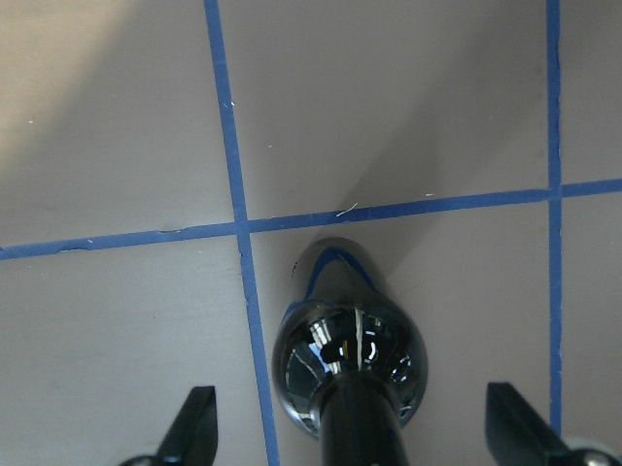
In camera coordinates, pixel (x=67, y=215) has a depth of 35 centimeters.
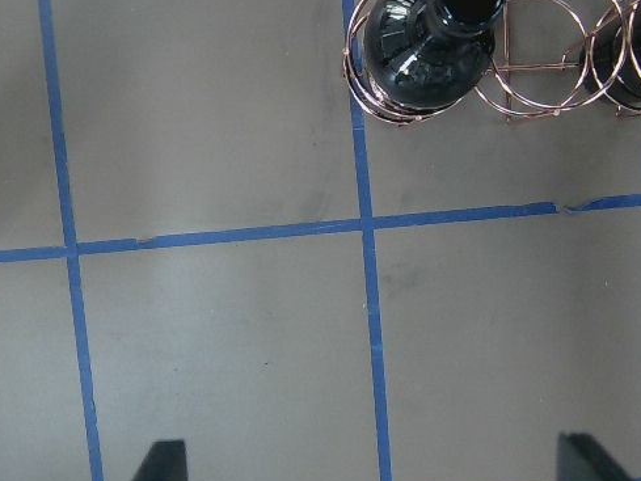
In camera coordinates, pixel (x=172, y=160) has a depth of 49 centimeters.
